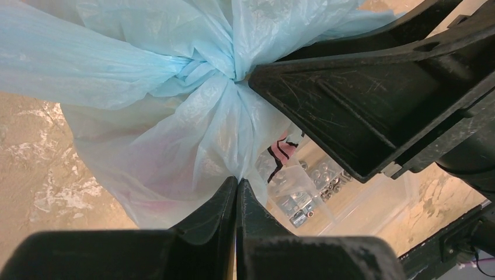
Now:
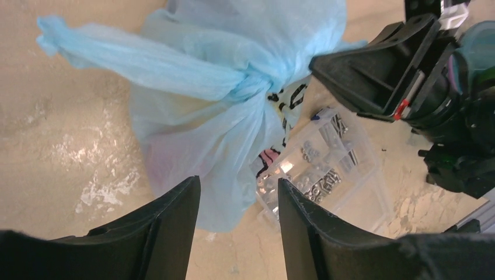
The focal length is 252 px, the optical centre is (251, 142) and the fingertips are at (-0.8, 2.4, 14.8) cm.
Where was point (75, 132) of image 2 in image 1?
[9, 119]
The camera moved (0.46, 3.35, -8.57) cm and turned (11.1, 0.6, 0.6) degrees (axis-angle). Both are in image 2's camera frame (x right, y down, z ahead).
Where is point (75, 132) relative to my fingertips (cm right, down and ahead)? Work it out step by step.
Same point in image 1: (9, 119)
Lens distortion: small
Without the rotation = (9, 119) rotated by (-11.1, -0.6, -0.6) degrees = (3, 171)
Disparity in x = 3 - 75 = -72 px
Pixels from centre = 3 - 251 = -248 px
Depth = (focal length * move right - pixels from centre * move ahead) / disparity = (252 * 0.46 - (-248) * (-8.57)) / (-72) = (115.92 - 2125.36) / (-72) = -2009.44 / (-72) = 27.9 cm
Right of the camera: about -19.8 cm
Down from the camera: about -1.1 cm
From the fingertips = (right, down, depth) - fingertips = (-19.8, -1.1, 27.9) - (-0.8, 2.4, 14.8) = (-19.0, -3.5, 13.1) cm
Would the fingertips close on that exact spot? no
